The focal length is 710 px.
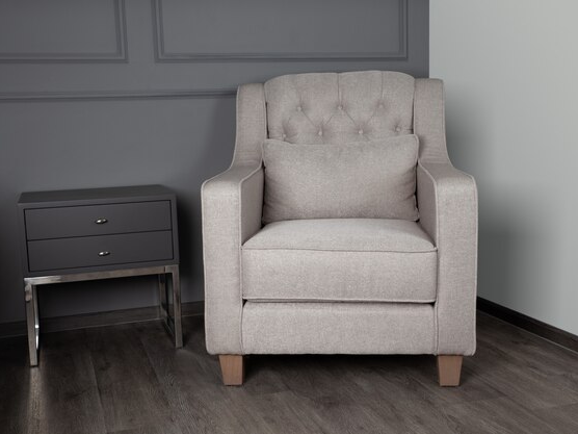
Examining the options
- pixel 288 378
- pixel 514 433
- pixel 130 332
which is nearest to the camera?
pixel 514 433

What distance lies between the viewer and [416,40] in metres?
2.98

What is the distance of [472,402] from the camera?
1889 millimetres

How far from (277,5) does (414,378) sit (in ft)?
5.06

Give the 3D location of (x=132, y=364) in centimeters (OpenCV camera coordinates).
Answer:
(-50, 47, 226)

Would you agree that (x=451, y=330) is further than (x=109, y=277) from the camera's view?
No

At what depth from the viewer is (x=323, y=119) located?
2.52m

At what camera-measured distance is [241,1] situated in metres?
2.73

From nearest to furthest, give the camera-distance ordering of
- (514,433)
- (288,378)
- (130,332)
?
(514,433) < (288,378) < (130,332)

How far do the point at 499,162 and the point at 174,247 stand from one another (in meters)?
1.21

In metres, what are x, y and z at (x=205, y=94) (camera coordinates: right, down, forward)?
(-0.32, -0.47, 2.73)

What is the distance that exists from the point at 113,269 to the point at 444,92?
54.6 inches

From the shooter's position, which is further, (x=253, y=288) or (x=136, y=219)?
(x=136, y=219)

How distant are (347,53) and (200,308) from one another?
3.92 ft

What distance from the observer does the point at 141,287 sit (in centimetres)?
274

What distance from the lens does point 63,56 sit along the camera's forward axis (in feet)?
8.34

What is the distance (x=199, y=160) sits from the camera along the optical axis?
276 cm

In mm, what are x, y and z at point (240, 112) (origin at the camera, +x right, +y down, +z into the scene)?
(-174, -375, 2553)

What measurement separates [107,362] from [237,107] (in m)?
0.99

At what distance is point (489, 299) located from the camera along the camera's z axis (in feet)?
8.85

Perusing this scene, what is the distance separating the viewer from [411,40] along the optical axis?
117 inches

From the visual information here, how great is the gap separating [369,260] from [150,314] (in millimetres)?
1146

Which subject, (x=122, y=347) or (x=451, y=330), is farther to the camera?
(x=122, y=347)
